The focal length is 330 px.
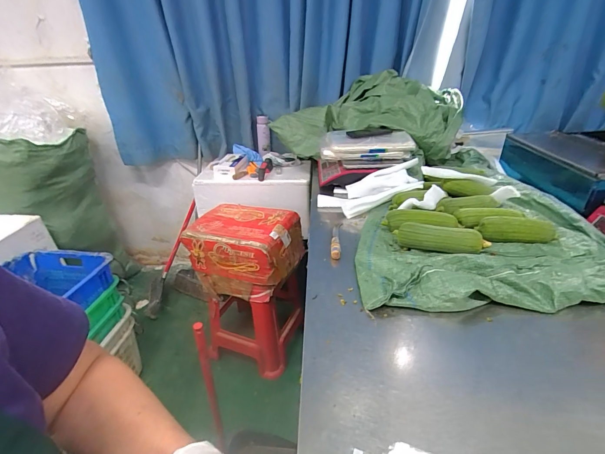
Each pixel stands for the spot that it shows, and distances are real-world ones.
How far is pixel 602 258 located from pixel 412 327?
0.488m

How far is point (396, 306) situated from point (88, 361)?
0.529m

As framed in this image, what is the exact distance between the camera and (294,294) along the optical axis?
166.1cm

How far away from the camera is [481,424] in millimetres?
458

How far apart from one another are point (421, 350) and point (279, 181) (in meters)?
1.098

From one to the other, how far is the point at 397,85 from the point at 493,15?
0.824m

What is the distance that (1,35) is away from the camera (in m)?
1.443

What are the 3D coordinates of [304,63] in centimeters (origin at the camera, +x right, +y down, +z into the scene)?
(0.8, -64.1, 128.4)

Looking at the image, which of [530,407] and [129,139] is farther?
[129,139]

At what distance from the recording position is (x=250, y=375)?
57.18 inches

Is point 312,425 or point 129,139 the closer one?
point 312,425

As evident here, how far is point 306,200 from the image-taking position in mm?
1491

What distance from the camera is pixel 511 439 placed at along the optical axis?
0.439 metres

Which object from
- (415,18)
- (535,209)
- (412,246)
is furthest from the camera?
(415,18)

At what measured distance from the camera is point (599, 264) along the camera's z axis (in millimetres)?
718

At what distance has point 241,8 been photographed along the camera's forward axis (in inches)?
45.46

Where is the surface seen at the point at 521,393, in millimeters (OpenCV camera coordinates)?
(332, 252, 496)

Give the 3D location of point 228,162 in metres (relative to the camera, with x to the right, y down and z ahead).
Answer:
(-0.355, -0.307, 1.566)

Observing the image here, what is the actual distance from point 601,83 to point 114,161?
2.597 metres

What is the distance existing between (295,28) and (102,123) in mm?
1144

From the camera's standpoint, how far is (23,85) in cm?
154.7

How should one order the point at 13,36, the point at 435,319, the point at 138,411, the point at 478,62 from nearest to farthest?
the point at 138,411
the point at 435,319
the point at 13,36
the point at 478,62

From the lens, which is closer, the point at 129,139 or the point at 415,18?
the point at 129,139
